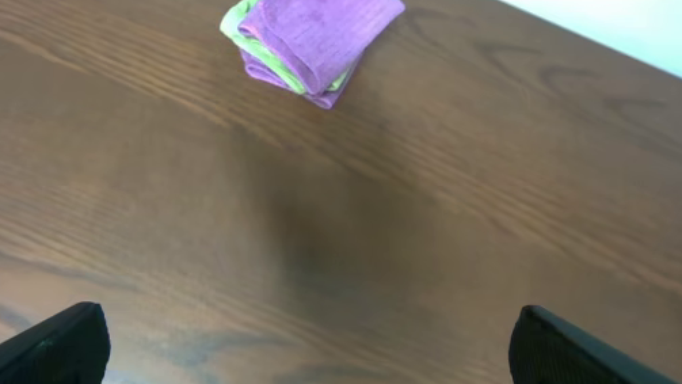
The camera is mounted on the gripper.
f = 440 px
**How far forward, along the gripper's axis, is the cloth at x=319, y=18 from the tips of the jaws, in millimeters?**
390 mm

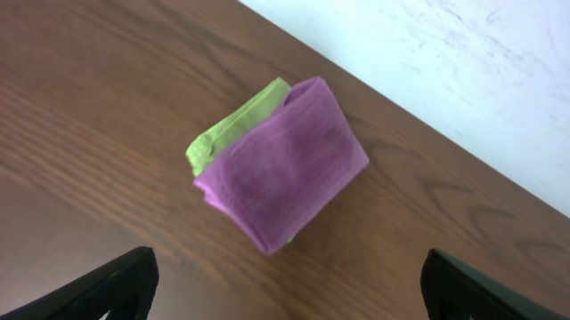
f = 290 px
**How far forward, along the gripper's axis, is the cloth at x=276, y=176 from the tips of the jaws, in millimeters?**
173 mm

